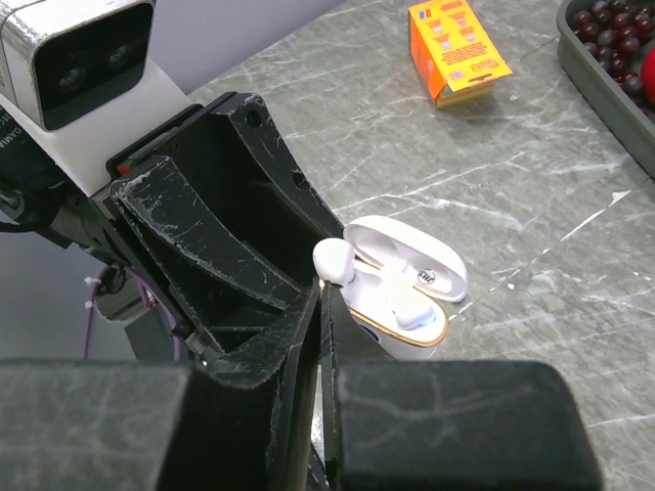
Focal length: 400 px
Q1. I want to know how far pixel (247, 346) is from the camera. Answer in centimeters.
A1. Maybe 8.9 cm.

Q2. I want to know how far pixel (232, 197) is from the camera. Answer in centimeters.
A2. Maybe 17.9 cm.

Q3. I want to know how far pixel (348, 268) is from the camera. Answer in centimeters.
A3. Maybe 15.3 cm.

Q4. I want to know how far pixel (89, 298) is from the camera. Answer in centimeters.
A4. Maybe 49.1 cm.

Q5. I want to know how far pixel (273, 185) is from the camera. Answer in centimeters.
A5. Maybe 16.9 cm.

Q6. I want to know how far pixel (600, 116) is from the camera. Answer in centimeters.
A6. Maybe 47.6 cm.

